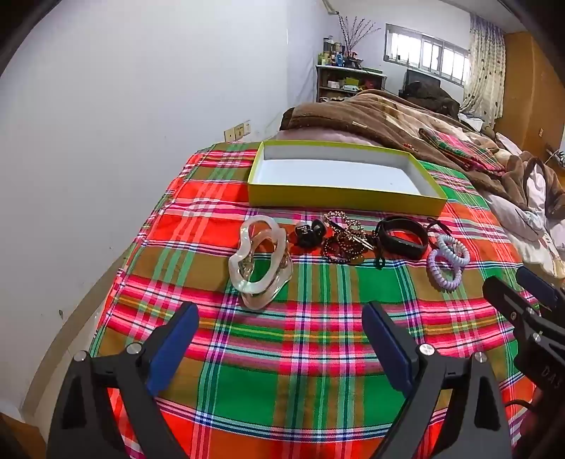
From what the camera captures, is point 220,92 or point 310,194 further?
point 220,92

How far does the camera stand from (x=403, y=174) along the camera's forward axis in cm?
33.4

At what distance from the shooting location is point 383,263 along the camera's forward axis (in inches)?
7.99

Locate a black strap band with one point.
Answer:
(403, 237)

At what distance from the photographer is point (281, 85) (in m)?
1.355

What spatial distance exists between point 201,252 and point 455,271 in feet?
0.950

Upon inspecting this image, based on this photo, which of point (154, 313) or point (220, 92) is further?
point (220, 92)

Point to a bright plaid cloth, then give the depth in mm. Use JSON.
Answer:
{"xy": [283, 353], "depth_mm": 151}

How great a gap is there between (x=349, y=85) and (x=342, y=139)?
6.509 feet

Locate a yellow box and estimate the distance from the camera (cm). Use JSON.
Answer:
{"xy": [339, 203], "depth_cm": 26.0}

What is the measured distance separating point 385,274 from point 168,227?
0.829 feet

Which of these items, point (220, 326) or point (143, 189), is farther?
point (143, 189)

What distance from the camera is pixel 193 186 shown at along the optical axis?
0.308 meters

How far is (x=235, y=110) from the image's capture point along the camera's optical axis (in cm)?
108.9

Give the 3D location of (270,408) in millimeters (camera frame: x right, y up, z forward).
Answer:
(-6, -116, 121)

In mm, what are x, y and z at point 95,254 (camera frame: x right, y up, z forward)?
(-736, -44, 642)

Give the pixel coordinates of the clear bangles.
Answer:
[260,261]

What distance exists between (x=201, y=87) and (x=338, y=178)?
3.103 ft

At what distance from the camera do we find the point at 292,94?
1545 mm

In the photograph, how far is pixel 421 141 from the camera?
1.888 ft

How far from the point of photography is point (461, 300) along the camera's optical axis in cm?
16.9
